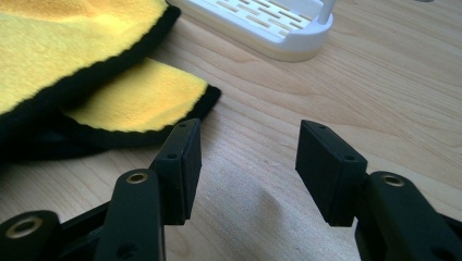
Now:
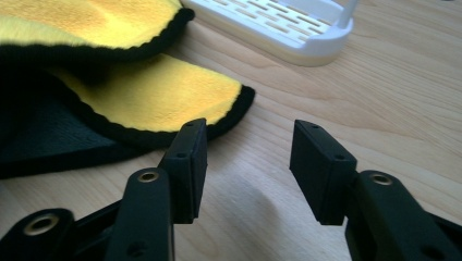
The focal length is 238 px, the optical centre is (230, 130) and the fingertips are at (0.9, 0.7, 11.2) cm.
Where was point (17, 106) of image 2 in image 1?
out of view
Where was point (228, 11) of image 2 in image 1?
[209, 4]
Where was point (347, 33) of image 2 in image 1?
[326, 28]
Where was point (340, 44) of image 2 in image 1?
[320, 39]
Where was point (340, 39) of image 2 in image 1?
[320, 35]
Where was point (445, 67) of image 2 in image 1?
[420, 66]
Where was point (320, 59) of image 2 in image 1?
[301, 54]
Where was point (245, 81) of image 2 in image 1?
[224, 75]
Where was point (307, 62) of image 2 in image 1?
[288, 57]
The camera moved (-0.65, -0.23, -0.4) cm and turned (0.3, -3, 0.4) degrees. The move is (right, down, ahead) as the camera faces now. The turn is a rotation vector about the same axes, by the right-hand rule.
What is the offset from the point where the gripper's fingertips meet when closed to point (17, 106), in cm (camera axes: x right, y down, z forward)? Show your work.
Same point in image 1: out of view, so can't triangulate
Estimated depth ≈ 14.3 cm
Right of the camera = (x − centre x) × depth ÷ focal length = (17 − 230) × 14.3 ÷ 238 = -12.8 cm
Down from the camera = (y − centre y) × depth ÷ focal length = (106 − 130) × 14.3 ÷ 238 = -1.4 cm
Offset = (right, down, depth) − fingertips = (-12.8, -1.4, 14.3) − (0.9, 0.7, 11.2) = (-13.7, -2.1, 3.1) cm
Would the fingertips close on that exact spot? no
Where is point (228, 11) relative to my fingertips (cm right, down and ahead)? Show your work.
Same point in image 1: (209, 4)
Lens distortion: small
With the camera's turn undone = (209, 4) rotated by (-0.3, 3, -0.4) degrees = (221, 6)
Shift in x = 221 − 228 = -7 px, too small to triangulate
Estimated depth ≈ 20.1 cm
Right of the camera = (x − centre x) × depth ÷ focal length = (228 − 230) × 20.1 ÷ 238 = -0.2 cm
Down from the camera = (y − centre y) × depth ÷ focal length = (11 − 130) × 20.1 ÷ 238 = -10.1 cm
Offset = (right, down, depth) − fingertips = (-0.2, -10.1, 20.1) − (0.9, 0.7, 11.2) = (-1.1, -10.8, 8.9) cm
Would the fingertips close on that exact spot? no
